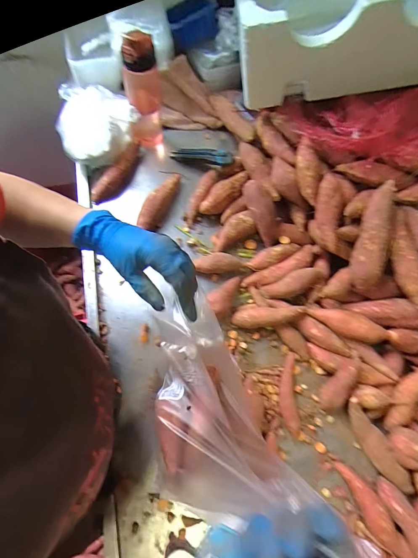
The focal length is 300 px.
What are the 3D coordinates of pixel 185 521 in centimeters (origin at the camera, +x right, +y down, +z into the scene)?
(-3.5, 36.5, 44.6)

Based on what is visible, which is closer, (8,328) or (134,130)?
(8,328)

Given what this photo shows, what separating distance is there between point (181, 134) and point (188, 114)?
5.0 cm

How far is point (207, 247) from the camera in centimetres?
62.2

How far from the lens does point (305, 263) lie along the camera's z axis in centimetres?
58.0

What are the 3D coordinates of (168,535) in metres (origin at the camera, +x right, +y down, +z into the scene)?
(-0.059, 0.379, 0.438)

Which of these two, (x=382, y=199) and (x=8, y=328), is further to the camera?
(x=382, y=199)

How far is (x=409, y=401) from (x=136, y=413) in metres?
0.448

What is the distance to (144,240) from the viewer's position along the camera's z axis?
34.0 cm

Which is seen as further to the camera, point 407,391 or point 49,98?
point 49,98

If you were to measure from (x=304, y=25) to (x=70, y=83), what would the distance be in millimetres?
568

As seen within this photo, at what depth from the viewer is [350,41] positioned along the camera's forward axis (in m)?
0.507

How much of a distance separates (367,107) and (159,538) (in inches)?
31.12

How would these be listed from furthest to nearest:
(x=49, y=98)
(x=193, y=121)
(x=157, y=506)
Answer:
(x=193, y=121)
(x=49, y=98)
(x=157, y=506)

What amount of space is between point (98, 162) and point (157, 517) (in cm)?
65.6

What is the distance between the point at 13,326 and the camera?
0.735 feet

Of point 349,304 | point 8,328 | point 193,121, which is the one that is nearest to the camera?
point 8,328

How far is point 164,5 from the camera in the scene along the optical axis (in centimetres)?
68.2

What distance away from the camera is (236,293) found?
1.917 ft

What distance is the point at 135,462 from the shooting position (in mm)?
472

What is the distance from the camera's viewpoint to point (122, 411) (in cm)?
50.3

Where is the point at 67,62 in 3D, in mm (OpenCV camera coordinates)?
(-314, -482, 660)

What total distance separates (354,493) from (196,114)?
2.715 ft
